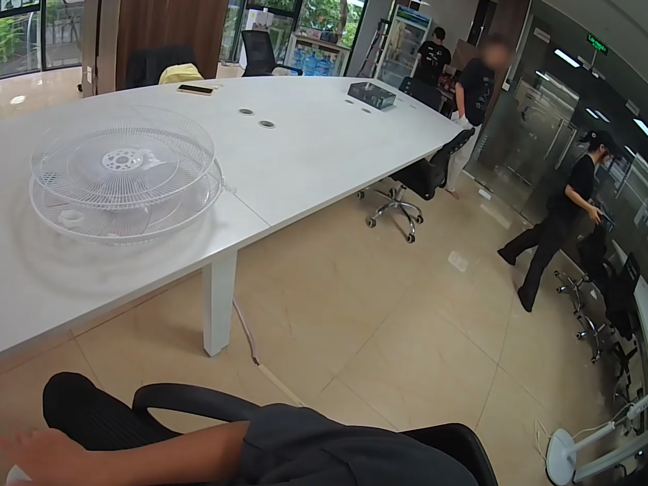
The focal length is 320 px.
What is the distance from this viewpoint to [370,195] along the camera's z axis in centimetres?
261.8

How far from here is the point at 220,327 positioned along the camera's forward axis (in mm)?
1128

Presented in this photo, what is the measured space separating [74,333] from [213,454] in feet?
3.884

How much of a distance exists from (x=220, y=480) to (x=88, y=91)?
3013 mm

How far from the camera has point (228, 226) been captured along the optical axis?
68.3cm

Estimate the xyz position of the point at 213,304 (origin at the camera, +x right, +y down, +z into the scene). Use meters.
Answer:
(-0.366, 0.214, 1.017)

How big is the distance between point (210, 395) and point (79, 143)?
0.691 m

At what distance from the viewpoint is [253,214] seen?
29.49 inches

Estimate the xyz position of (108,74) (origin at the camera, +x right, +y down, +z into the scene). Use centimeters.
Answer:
(-153.7, -127.5, 171.4)

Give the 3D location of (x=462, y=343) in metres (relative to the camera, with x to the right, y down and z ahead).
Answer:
(0.889, 0.617, 1.785)

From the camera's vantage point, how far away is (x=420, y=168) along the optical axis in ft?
6.444

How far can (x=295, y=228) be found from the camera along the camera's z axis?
1.959 m

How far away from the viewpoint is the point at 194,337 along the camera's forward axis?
122.8cm

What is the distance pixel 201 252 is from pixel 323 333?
104.3 centimetres

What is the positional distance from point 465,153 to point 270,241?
8.261ft

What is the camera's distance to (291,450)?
0.877 feet

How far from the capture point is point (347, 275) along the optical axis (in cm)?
191.8
